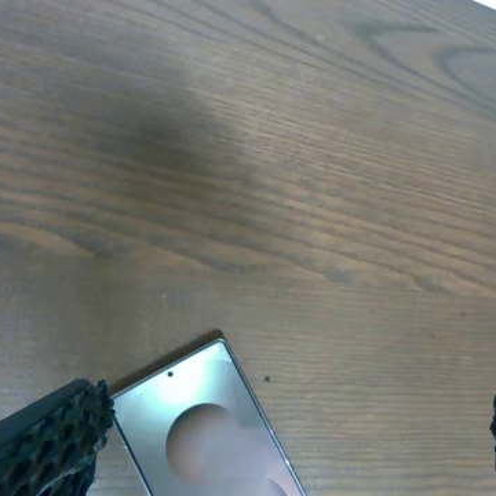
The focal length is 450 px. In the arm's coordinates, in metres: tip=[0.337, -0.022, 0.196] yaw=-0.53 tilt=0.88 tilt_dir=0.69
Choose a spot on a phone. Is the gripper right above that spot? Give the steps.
Phone: pixel (204, 447)
Going straight down, the gripper lands at: (173, 407)
Error right in the picture ≈ 0.020 m
Error up in the picture ≈ -0.022 m
Picture right, in the arm's axes = (cos(yaw), sin(yaw)) = (cos(-0.53), sin(-0.53)) = (0.863, -0.506)
Picture up, in the arm's axes = (-sin(yaw), cos(yaw)) = (0.506, 0.863)
Move = error right × picture right + error up × picture up = 0.020 × (0.863, -0.506) + (-0.022) × (0.506, 0.863) = (0.006, -0.029) m
New position = tip + move = (0.337, -0.022) + (0.006, -0.029) = (0.343, -0.051) m
Length of the move = √(0.006² + (-0.029)²) = 0.030 m
Lined up (within 0.02 m)? 0.030 ≥ 0.02, so no
